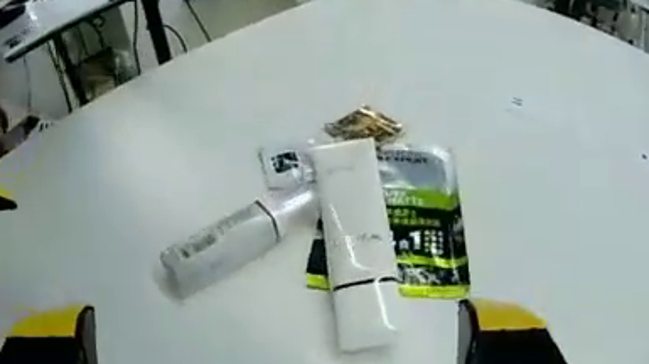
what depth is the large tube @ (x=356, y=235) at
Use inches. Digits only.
9.0
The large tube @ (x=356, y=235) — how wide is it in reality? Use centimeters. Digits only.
4.4
